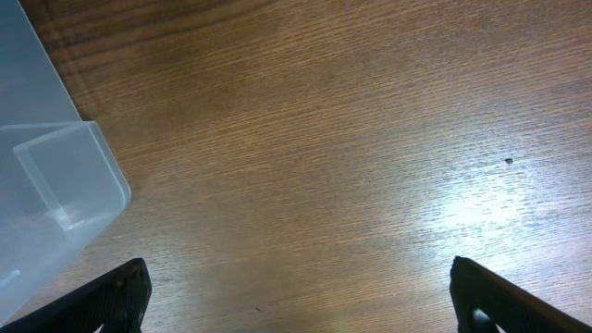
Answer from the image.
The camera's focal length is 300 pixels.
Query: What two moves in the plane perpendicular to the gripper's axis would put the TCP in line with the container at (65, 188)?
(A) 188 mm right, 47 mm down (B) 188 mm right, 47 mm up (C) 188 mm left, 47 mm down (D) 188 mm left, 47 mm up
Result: (C) 188 mm left, 47 mm down
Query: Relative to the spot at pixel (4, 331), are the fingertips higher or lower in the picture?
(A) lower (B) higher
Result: (B) higher
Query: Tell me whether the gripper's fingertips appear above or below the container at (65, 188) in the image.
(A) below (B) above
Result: (A) below
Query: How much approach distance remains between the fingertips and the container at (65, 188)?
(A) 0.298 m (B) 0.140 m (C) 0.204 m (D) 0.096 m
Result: (B) 0.140 m
